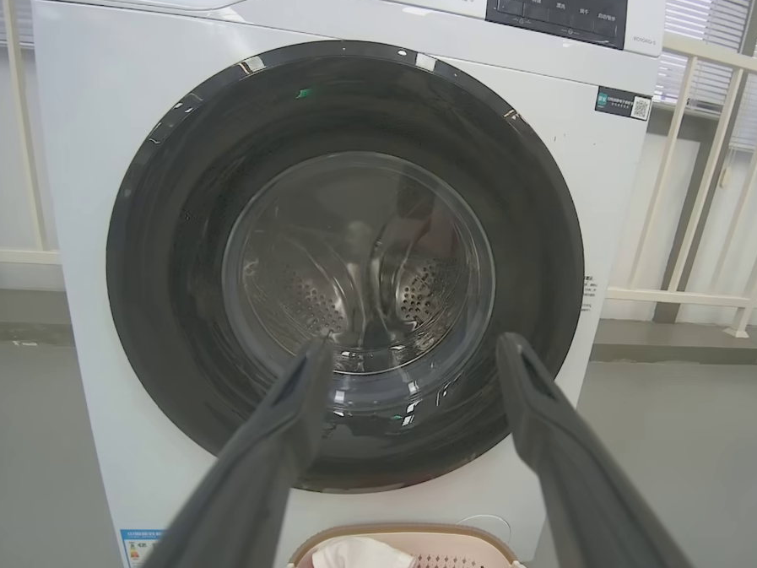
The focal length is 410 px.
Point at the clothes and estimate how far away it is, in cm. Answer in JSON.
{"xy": [360, 563], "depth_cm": 51.7}
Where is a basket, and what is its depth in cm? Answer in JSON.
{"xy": [403, 532], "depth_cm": 58.0}
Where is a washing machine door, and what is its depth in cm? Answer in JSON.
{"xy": [167, 260], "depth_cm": 40.2}
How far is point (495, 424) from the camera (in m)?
0.51
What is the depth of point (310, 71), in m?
0.36
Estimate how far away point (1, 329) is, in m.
1.12
